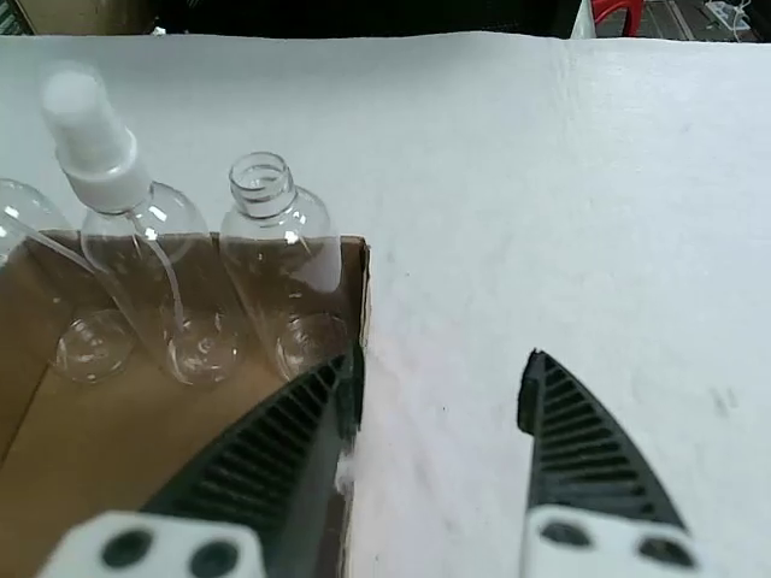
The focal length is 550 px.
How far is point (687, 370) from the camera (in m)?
0.248
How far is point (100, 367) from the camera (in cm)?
25.8
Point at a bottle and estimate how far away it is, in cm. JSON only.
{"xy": [280, 240], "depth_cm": 18.3}
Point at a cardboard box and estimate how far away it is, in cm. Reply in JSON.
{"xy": [87, 450], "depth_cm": 23.8}
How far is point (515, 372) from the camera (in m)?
0.251
